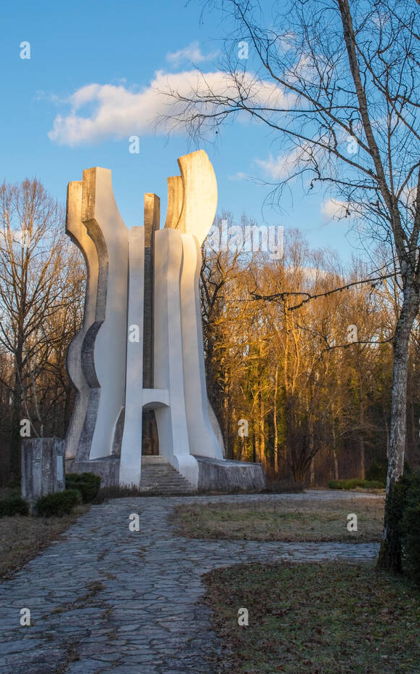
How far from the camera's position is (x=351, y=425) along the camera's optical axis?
111 feet

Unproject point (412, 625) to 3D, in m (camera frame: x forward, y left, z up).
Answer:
(5.65, -1.62, -2.29)

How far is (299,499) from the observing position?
1942 cm

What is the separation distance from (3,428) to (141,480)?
428 inches

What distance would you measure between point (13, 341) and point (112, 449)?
767 cm

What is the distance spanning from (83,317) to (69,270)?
328 inches

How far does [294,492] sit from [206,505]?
673 cm

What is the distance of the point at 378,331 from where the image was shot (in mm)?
30724

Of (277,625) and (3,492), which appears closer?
(277,625)

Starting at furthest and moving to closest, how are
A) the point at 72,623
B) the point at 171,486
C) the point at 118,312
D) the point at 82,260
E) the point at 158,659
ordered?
the point at 82,260
the point at 118,312
the point at 171,486
the point at 72,623
the point at 158,659

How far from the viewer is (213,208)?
2453cm

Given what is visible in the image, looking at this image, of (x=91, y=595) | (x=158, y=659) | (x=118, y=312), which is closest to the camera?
(x=158, y=659)

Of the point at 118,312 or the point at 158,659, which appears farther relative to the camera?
the point at 118,312

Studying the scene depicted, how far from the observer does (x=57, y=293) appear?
29166 mm

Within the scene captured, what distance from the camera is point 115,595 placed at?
23.4ft

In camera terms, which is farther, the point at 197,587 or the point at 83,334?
the point at 83,334

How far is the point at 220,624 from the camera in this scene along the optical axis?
19.4 feet

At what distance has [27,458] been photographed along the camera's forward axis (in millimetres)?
14663

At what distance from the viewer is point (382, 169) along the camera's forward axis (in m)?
7.57

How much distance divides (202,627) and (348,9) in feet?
21.3

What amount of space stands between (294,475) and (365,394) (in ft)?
24.7

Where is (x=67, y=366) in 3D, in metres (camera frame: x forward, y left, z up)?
(23.70, 4.77, -0.96)

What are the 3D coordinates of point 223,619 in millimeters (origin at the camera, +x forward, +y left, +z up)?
(6033, -120, -2360)
